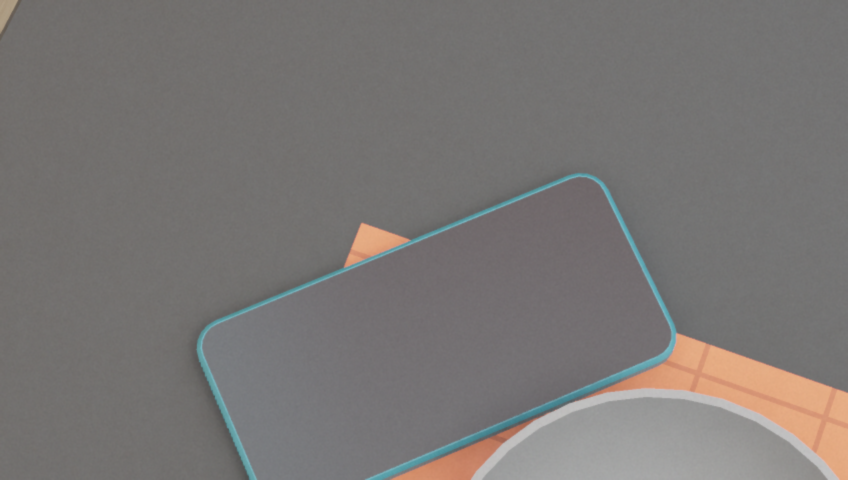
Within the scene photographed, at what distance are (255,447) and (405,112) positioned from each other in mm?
140

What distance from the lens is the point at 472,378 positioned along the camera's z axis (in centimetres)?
94.3

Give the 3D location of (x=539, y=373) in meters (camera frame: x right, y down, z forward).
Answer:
(0.041, 0.047, 0.943)

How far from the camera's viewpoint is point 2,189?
3.201 feet

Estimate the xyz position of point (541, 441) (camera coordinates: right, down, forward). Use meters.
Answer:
(0.039, 0.068, 0.897)

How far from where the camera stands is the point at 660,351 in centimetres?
94.6

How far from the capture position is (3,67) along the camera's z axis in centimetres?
99.2

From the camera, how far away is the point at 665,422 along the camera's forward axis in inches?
35.61

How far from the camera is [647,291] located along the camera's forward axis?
95.4 cm

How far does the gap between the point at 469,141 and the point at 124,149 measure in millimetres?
127

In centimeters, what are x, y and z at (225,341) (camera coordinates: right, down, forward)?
(-7.0, 3.6, 94.7)

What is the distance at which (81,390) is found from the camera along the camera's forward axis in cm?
95.0

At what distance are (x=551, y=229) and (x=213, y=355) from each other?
129mm

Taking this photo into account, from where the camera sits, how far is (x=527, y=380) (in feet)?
3.093

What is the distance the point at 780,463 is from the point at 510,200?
0.469ft

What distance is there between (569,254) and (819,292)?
0.091 metres

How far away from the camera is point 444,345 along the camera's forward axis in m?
0.947

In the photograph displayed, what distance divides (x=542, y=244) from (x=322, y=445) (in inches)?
4.25
